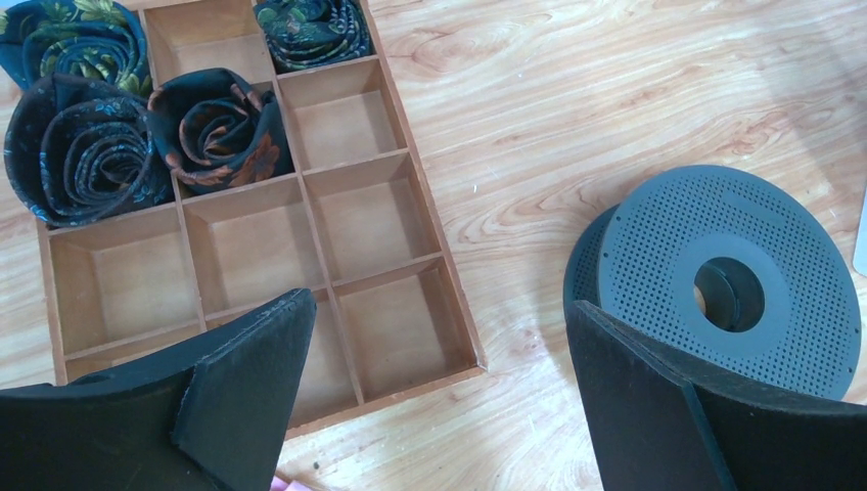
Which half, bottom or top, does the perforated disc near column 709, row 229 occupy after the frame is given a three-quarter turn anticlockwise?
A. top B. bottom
B. bottom
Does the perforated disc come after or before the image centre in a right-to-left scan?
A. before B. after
A. before
